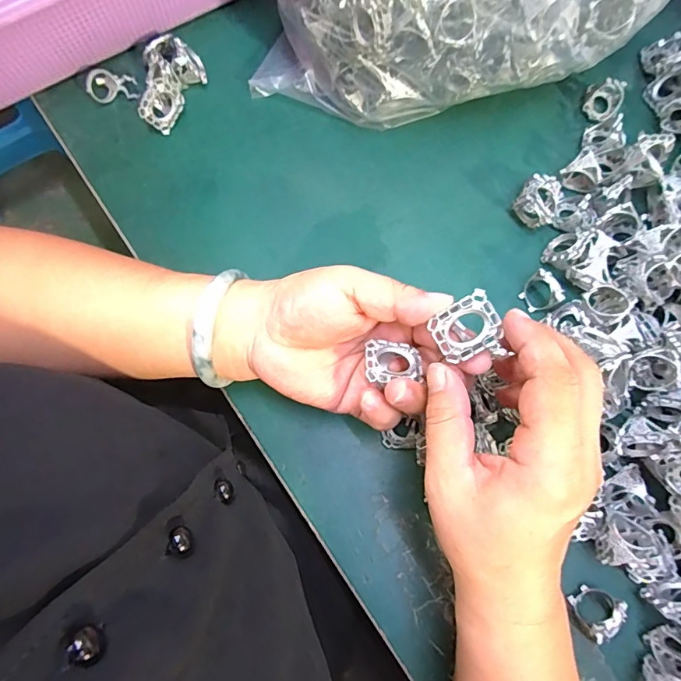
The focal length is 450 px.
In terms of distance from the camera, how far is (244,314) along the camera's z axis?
9.40 inches

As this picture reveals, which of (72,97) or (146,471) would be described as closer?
(146,471)

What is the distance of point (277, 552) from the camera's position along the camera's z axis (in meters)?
0.225

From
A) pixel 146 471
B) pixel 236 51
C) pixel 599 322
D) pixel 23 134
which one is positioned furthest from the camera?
pixel 23 134

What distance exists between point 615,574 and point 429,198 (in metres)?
0.268

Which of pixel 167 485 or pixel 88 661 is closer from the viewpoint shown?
pixel 88 661

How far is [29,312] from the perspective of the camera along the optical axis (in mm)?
238

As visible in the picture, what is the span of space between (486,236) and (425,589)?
9.25 inches

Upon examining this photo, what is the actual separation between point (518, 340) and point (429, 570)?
15.5 cm

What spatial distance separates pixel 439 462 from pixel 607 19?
11.81 inches

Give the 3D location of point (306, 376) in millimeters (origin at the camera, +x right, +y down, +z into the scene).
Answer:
(-18, 19, 240)

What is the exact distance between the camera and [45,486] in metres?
0.154

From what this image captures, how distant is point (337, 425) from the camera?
291mm

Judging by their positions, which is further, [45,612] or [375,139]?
[375,139]

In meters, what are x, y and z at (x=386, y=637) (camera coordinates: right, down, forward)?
(0.026, 0.169, 0.259)

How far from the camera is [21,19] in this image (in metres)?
0.280

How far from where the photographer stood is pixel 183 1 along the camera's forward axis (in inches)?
13.60

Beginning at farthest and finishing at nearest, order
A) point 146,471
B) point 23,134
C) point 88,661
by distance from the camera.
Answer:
point 23,134 → point 146,471 → point 88,661

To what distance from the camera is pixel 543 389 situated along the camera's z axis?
18.2cm

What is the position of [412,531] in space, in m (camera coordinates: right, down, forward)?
(0.043, 0.114, 0.273)

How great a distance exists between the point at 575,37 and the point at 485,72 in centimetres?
5.6

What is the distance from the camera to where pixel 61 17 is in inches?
11.59

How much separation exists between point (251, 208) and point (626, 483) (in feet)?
0.980
